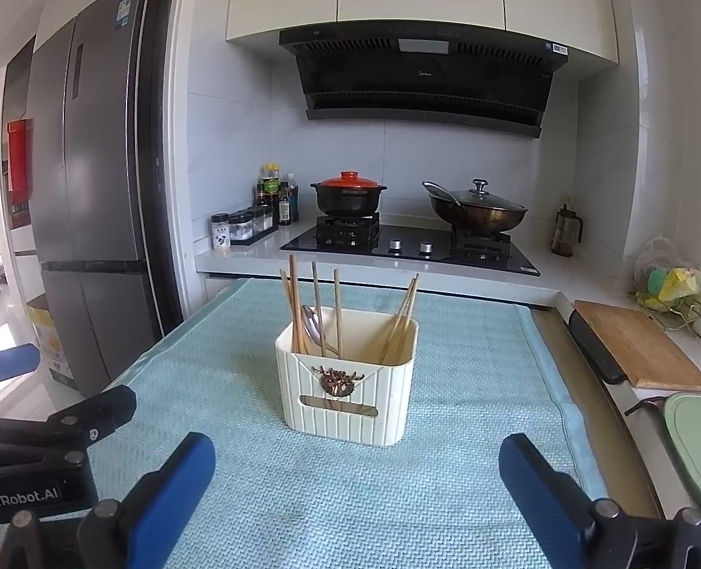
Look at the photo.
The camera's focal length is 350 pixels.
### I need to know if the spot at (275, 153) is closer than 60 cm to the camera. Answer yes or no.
No.

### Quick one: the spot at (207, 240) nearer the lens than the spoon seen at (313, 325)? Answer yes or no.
No.

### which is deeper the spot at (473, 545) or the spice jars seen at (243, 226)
The spice jars seen at (243, 226) is more distant.

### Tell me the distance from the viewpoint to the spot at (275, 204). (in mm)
Depth: 1348 mm.

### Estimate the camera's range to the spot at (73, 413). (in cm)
Maybe 10.0 cm.

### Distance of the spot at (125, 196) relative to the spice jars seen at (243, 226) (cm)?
Just about 41.2 cm.

